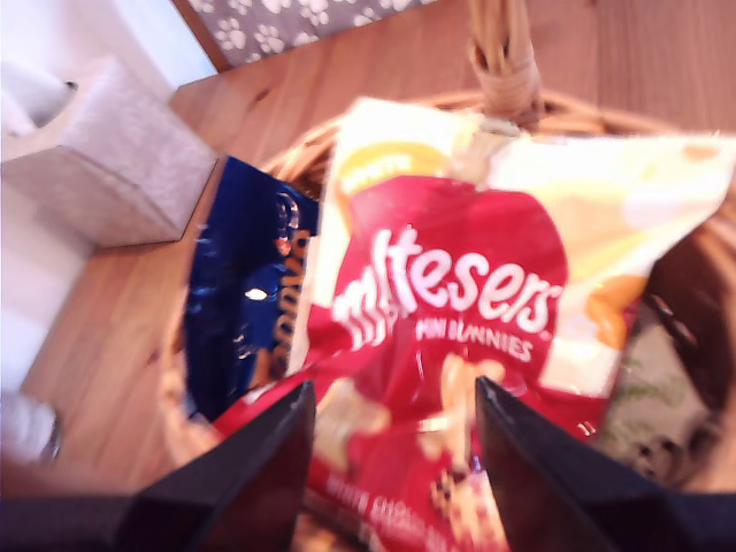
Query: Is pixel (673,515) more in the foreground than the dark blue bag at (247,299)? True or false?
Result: true
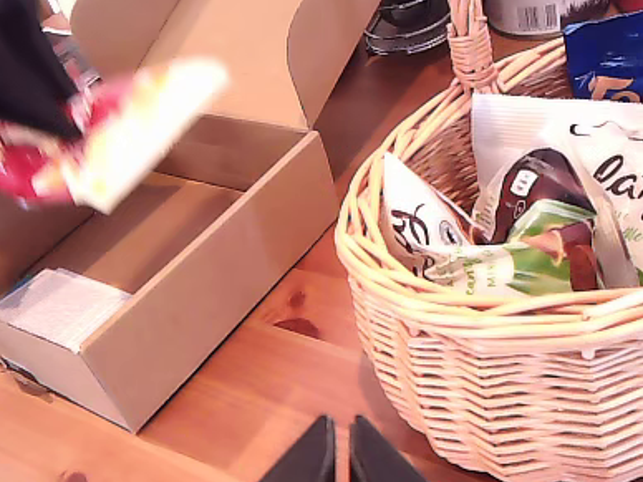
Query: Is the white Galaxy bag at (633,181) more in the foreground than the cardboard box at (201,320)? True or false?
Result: true
